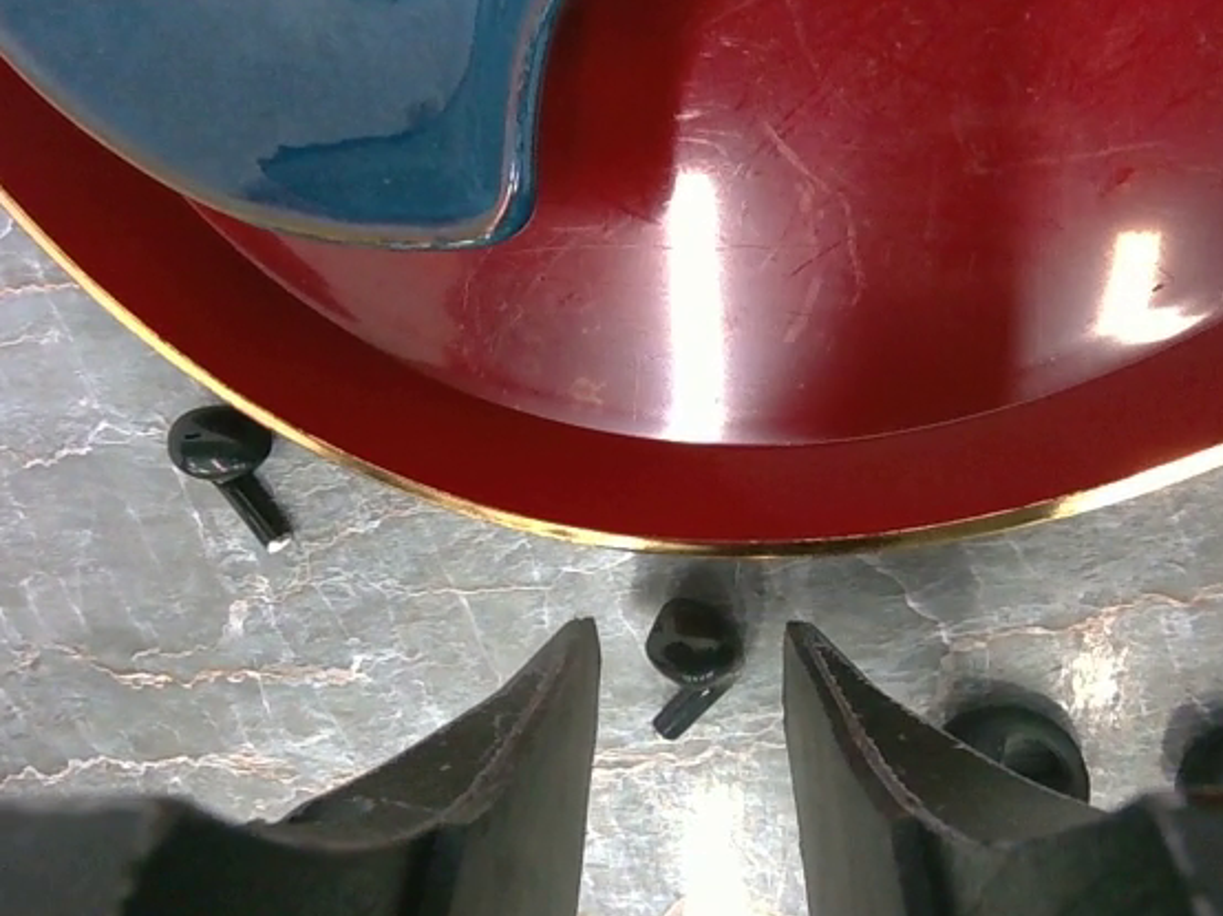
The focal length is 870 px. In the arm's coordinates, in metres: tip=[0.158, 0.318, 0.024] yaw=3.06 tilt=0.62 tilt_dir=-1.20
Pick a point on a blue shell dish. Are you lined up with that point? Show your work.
Blue shell dish: pixel (349, 115)
Going straight down, the gripper lands at: (691, 641)
Offset right in the picture ~ -0.040 m
Offset up in the picture ~ 0.082 m
Picture right, in the arm's axes = (cos(yaw), sin(yaw)) = (cos(3.06), sin(3.06)) = (-0.997, 0.082)
Picture up, in the arm's axes = (-sin(yaw), cos(yaw)) = (-0.082, -0.997)
Move = offset right * picture right + offset up * picture up = -0.040 * (-0.997, 0.082) + 0.082 * (-0.082, -0.997) = (0.033, -0.085) m
New position = tip + move = (0.158, 0.318) + (0.033, -0.085) = (0.191, 0.233) m
Distance to move = sqrt(0.033**2 + (-0.085)**2) = 0.091 m
Lined up (within 0.02 m)? 0.091 >= 0.02, so no
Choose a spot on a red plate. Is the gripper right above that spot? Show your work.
Red plate: pixel (950, 254)
Going straight down, the gripper lands at: (691, 641)
Offset right in the picture ~ 0.038 m
Offset up in the picture ~ 0.063 m
Picture right, in the arm's axes = (cos(yaw), sin(yaw)) = (cos(3.06), sin(3.06)) = (-0.997, 0.082)
Picture up, in the arm's axes = (-sin(yaw), cos(yaw)) = (-0.082, -0.997)
Move = offset right * picture right + offset up * picture up = 0.038 * (-0.997, 0.082) + 0.063 * (-0.082, -0.997) = (-0.043, -0.060) m
New position = tip + move = (0.158, 0.318) + (-0.043, -0.060) = (0.115, 0.258) m
Distance to move = sqrt((-0.043)**2 + (-0.060)**2) = 0.074 m
Lined up (within 0.02 m)? 0.074 >= 0.02, so no
